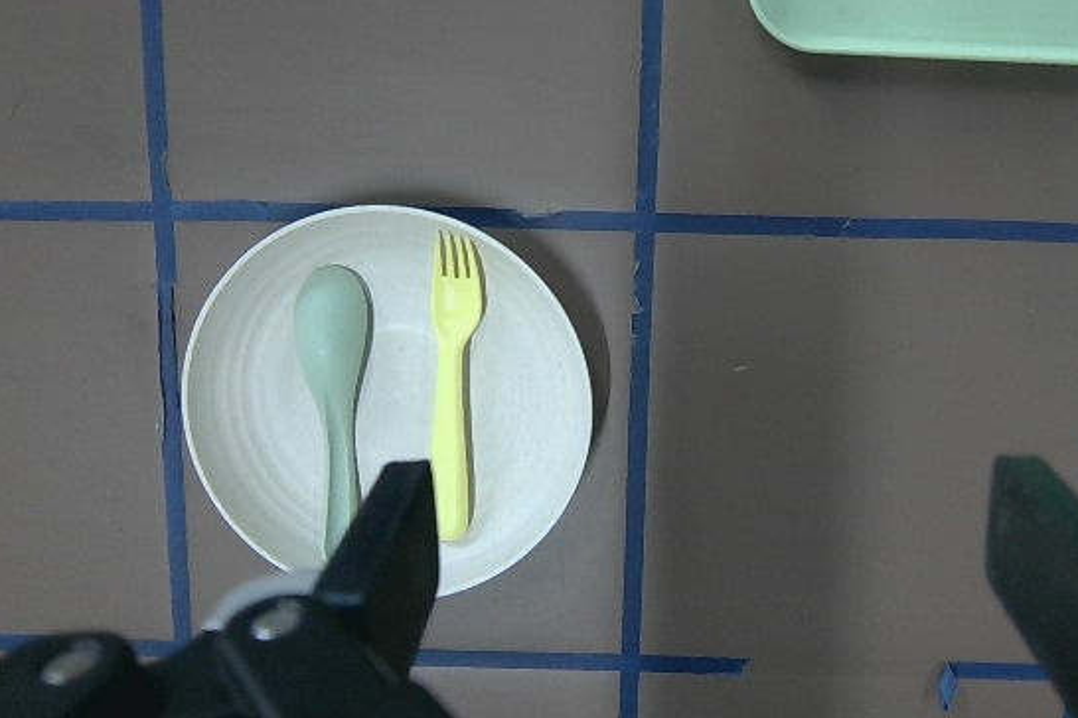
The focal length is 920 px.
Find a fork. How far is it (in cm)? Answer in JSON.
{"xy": [459, 267], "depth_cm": 45.5}
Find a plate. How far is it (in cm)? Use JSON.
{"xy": [253, 425], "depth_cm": 46.8}
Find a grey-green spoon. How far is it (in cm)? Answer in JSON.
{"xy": [332, 306], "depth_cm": 45.6}
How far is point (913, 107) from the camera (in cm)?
45.0
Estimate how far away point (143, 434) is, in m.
0.481
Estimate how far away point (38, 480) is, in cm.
48.4
